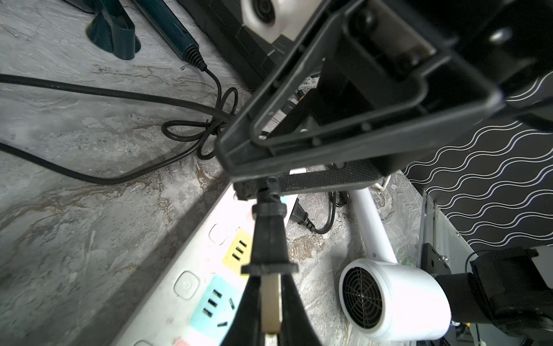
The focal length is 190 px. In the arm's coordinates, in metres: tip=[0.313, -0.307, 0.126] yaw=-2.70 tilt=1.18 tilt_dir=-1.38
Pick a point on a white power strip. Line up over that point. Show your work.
White power strip: pixel (185, 312)
Where the gripper would land: (218, 290)
Offset right in the picture ≈ -0.021 m
Offset up in the picture ≈ -0.013 m
Picture right, in the arm's axes = (cos(yaw), sin(yaw)) = (cos(-2.70), sin(-2.70)) = (-0.904, -0.427)
Picture up, in the arm's axes = (-sin(yaw), cos(yaw)) = (0.427, -0.904)
Move = offset right · picture right + offset up · picture up = -0.021 · (-0.904, -0.427) + (-0.013) · (0.427, -0.904) = (0.013, 0.021) m
New position = tip + move = (0.313, -0.307) + (0.013, 0.021) = (0.326, -0.286) m
Length of the move = √(0.013² + 0.021²) = 0.025 m
Lined up before the move (within 0.02 m)? 0.025 ≥ 0.02, so no
